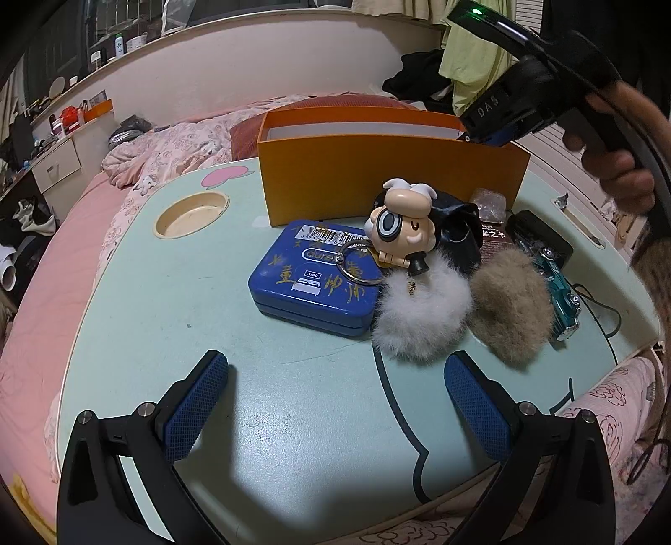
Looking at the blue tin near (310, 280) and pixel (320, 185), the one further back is pixel (320, 185).
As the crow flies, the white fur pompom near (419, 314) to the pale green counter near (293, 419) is 7.0 cm.
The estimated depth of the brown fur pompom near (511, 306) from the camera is 9.7 cm.
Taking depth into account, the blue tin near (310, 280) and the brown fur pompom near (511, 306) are 9.6 cm apart.
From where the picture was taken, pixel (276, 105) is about 89.2 cm away.
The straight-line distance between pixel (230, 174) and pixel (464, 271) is 26.5 cm.
